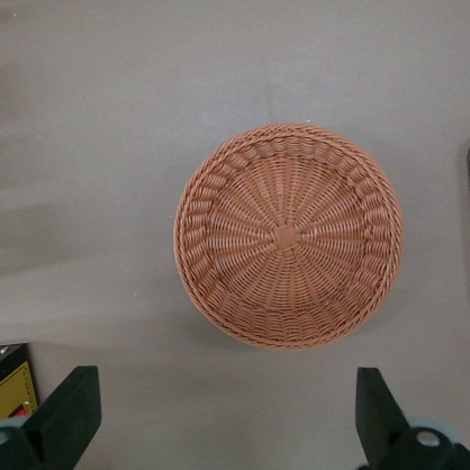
### how far forward must the claw go to be level with the basket at pixel (287, 251)
43.8 cm

### L/R offset to the basket at pixel (287, 251) from the tips?
4.7 cm right

